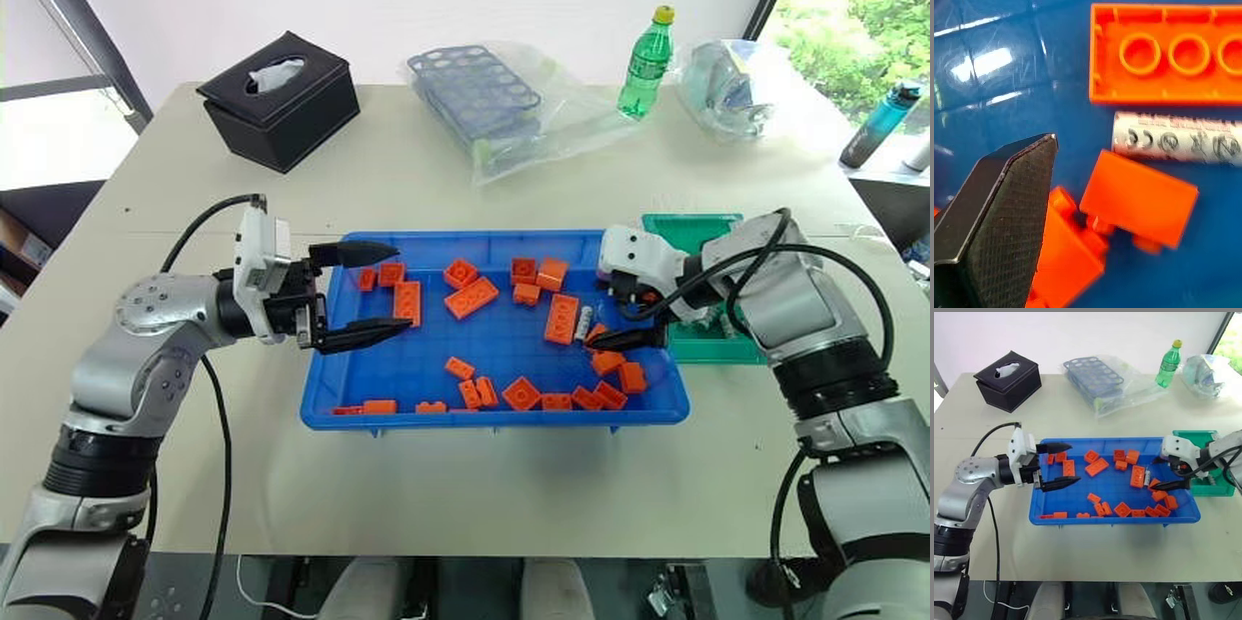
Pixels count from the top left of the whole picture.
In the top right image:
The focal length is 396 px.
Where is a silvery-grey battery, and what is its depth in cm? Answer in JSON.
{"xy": [1188, 139], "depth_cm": 12.1}
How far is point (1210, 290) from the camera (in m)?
0.12
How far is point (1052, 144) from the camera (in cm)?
9.9
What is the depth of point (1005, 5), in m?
0.14
